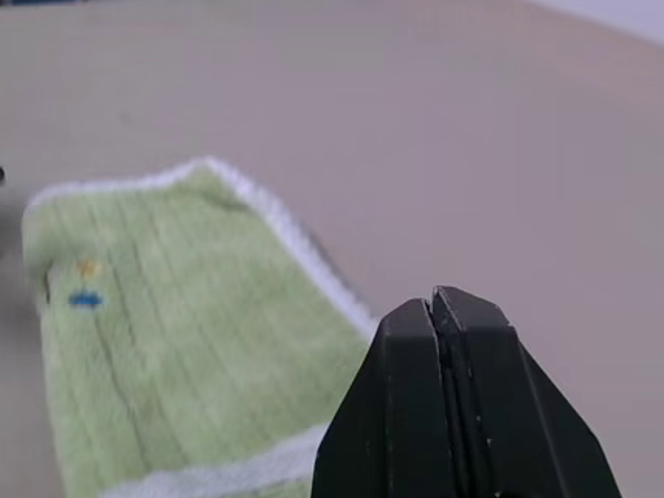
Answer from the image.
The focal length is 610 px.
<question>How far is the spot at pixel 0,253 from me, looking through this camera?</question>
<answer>28.0 cm</answer>
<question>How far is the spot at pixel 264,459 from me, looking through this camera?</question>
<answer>18.0 cm</answer>
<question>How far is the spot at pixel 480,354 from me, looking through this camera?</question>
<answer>7.1 cm</answer>
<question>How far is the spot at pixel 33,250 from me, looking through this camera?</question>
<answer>26.8 cm</answer>
